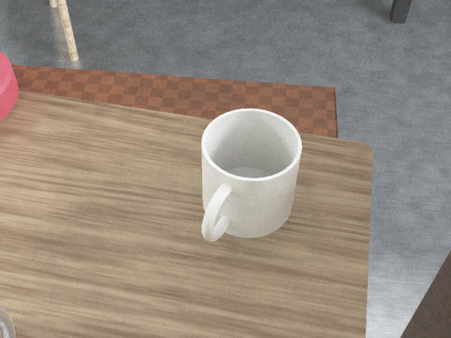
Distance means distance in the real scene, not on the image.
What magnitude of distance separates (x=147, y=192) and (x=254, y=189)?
0.131m

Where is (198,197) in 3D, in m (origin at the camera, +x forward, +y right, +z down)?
(0.541, -0.026, 0.027)

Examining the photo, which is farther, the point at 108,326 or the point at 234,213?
the point at 234,213

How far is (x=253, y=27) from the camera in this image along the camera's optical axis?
2250 millimetres

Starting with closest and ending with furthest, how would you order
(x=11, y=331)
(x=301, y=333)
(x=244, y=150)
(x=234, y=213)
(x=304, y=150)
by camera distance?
(x=11, y=331), (x=301, y=333), (x=234, y=213), (x=244, y=150), (x=304, y=150)

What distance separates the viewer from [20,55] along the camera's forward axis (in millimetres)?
2110

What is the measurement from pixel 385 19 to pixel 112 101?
6.310 ft

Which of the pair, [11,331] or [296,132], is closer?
[11,331]

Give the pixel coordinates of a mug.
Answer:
(248, 156)

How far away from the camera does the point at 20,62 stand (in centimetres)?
208.2

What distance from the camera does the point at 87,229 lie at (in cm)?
51.4

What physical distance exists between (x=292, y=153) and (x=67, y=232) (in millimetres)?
217

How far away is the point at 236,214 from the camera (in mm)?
487

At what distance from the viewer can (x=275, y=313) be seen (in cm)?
46.2

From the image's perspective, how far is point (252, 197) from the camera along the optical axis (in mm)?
466

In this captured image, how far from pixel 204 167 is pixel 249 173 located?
0.281ft

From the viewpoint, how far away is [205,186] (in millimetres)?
497

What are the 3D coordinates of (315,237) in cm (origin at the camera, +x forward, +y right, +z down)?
(51.2, 8.2, 6.3)
